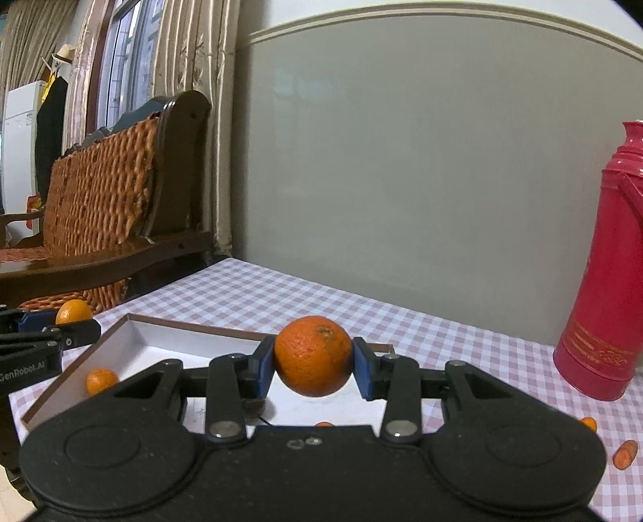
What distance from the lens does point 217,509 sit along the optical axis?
34 millimetres

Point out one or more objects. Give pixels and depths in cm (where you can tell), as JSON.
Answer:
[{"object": "grey wall", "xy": [402, 160], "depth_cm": 47.1}, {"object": "darker orange", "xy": [314, 355], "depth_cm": 11.9}, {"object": "red flask", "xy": [611, 281]}]

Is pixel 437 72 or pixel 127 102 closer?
pixel 437 72

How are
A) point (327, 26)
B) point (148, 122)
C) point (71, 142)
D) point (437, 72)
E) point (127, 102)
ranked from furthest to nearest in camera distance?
point (71, 142) > point (127, 102) > point (148, 122) > point (327, 26) > point (437, 72)

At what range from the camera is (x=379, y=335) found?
417 mm

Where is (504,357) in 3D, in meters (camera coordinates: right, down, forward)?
(0.275, 0.124, 0.355)

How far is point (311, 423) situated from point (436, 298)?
0.341 m

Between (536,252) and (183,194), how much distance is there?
0.712 meters

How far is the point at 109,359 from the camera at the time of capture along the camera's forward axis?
0.920 ft

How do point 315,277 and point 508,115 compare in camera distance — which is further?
point 315,277

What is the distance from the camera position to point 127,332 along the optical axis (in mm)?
321

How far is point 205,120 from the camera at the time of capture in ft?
1.976

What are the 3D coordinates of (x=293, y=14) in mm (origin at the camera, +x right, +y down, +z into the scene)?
(-48, -597, 502)

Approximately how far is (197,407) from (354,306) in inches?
12.17

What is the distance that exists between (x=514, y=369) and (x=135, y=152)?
0.865 metres

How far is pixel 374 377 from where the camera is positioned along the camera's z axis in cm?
9.7

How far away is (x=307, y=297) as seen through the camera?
1.701ft

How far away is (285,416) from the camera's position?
0.266m
